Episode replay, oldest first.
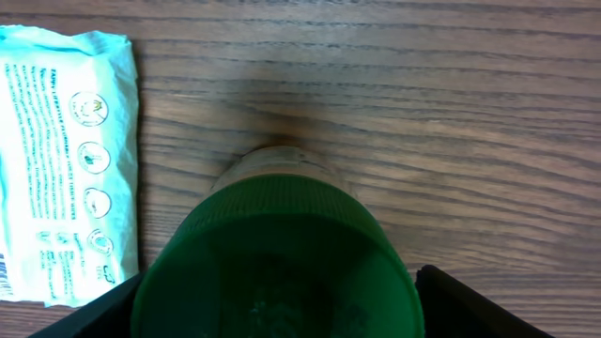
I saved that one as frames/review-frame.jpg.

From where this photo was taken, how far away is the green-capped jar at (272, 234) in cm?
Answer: 6.2 cm
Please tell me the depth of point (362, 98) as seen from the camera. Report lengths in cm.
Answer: 13.8 cm
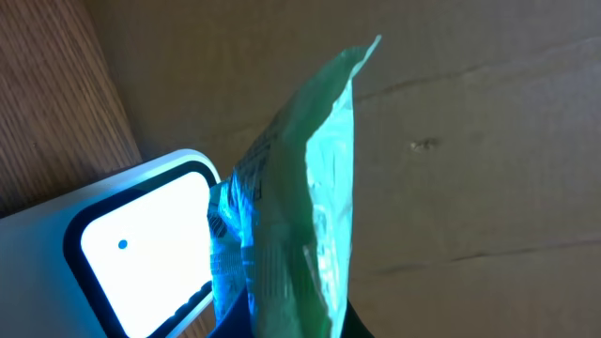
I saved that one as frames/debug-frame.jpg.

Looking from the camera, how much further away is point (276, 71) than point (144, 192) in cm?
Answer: 9.0 cm
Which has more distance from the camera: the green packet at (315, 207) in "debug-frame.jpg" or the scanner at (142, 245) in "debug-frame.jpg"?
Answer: the scanner
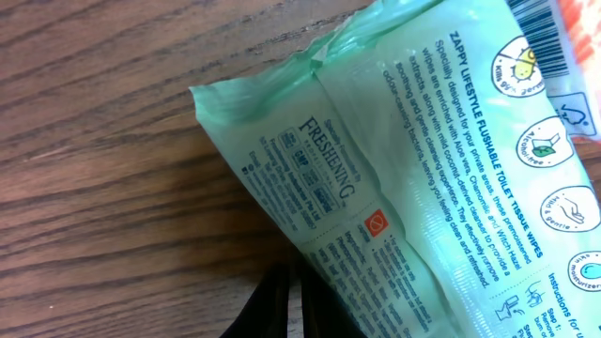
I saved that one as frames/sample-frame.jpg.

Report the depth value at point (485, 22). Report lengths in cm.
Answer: 7.5 cm
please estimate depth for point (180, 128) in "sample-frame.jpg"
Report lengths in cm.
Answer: 9.2 cm
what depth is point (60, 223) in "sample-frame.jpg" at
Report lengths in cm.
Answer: 9.6 cm
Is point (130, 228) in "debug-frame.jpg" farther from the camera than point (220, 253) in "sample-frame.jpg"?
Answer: yes
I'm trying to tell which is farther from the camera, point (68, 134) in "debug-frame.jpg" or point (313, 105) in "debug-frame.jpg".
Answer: point (68, 134) in "debug-frame.jpg"
